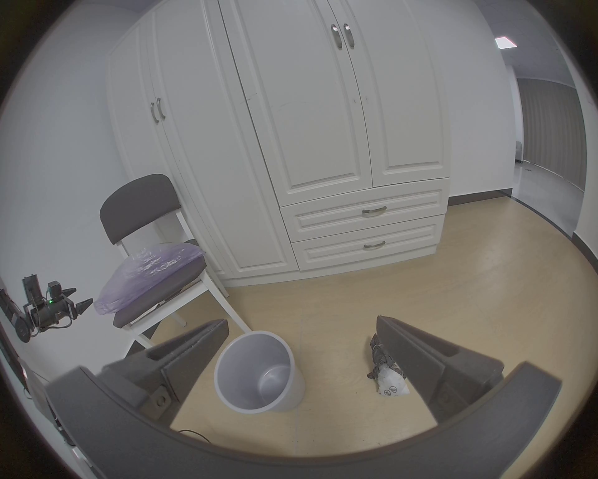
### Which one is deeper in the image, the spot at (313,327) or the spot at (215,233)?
the spot at (215,233)

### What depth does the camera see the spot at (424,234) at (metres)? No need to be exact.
about 0.70 m

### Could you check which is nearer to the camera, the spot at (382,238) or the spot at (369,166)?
the spot at (369,166)

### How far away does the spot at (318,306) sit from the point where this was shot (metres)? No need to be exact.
about 0.74 m

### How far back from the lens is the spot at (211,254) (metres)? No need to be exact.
about 0.85 m

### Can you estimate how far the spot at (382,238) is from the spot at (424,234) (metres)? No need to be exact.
about 0.24 m

